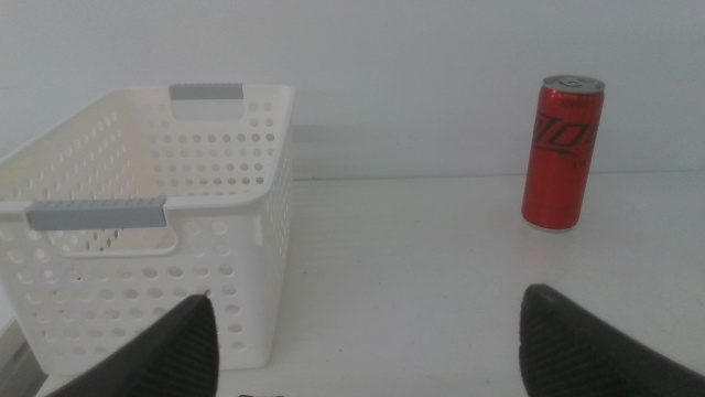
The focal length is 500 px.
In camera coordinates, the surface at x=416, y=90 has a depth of 586 millimeters.
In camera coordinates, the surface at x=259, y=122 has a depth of 508 millimeters.
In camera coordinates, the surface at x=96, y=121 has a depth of 439 millimeters.
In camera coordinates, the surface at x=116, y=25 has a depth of 541 millimeters.
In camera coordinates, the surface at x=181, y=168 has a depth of 531 millimeters.
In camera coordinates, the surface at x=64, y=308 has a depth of 305 millimeters.
